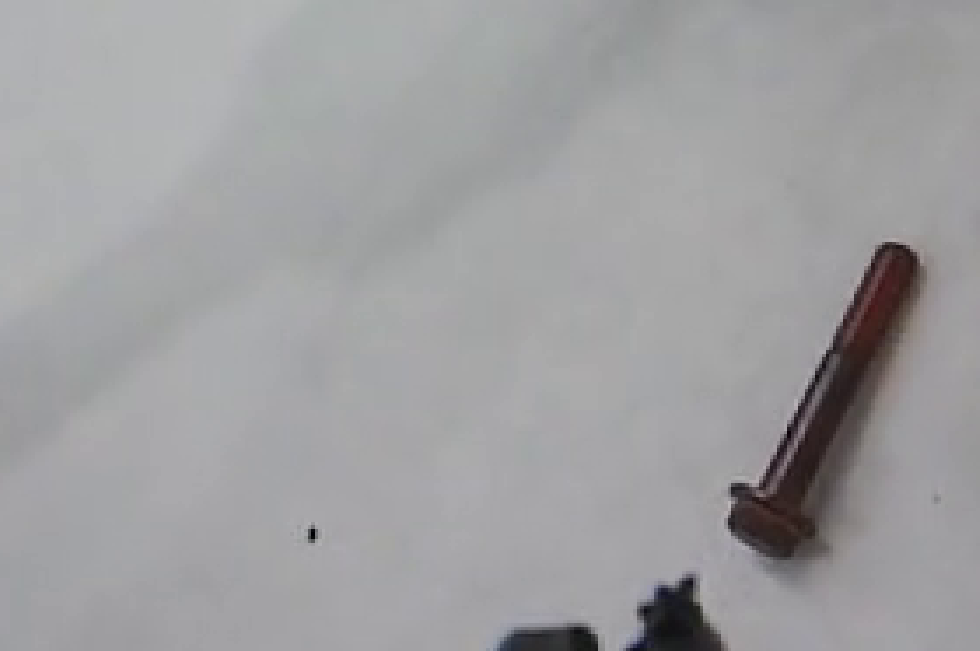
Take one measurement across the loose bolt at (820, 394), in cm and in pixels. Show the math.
True span: about 7.5 cm
Edge pixels: (756, 551), (883, 243)
Span in pixels = sqrt((883 - 756)^2 + (551 - 243)^2) = 333 px
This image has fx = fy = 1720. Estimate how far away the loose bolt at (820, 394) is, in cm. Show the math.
Depth = focal length * true span / span in pixels = 1720 * 7.5 / 333 = 38.7 cm
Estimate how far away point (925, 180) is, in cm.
39.8
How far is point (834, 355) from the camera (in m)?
0.384
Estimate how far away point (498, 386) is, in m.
0.433
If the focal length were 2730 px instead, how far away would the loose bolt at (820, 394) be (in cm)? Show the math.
Depth = focal length * true span / span in pixels = 2730 * 7.5 / 333 = 61.5 cm
